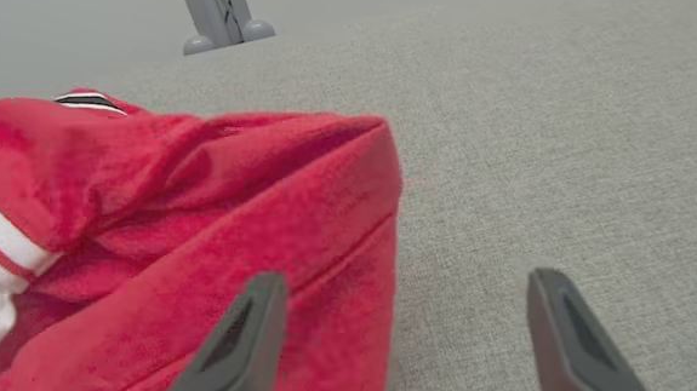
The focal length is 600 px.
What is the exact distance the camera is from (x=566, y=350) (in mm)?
87

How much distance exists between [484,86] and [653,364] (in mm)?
174

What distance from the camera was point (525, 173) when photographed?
0.26 meters

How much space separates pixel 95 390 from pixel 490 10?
335 millimetres

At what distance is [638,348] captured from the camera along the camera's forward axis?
189 mm

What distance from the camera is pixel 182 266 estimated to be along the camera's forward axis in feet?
0.46

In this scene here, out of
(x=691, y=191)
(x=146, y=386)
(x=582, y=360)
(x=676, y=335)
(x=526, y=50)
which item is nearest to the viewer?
(x=582, y=360)

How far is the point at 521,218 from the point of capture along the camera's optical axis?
0.24 meters

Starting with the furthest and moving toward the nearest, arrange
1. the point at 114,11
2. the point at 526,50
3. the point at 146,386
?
1. the point at 114,11
2. the point at 526,50
3. the point at 146,386

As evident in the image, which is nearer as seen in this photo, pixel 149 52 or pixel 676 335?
pixel 676 335

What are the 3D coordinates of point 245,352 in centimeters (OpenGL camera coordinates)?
(-1.4, -2.2, -8.5)

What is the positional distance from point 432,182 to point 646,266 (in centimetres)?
9.4

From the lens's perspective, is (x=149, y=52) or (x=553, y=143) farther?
(x=149, y=52)

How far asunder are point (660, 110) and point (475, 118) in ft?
0.29

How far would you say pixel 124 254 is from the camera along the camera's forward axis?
0.590 ft

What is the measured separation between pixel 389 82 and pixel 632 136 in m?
0.13

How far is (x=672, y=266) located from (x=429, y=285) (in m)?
0.09

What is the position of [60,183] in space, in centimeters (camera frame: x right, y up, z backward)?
(-8.5, 0.3, -18.4)

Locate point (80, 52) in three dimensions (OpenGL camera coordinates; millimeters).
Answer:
(-321, 171, -741)

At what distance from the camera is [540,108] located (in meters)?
0.29

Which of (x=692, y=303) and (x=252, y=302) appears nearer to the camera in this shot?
(x=252, y=302)

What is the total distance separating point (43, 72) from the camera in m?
0.75

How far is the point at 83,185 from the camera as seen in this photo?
0.18 meters
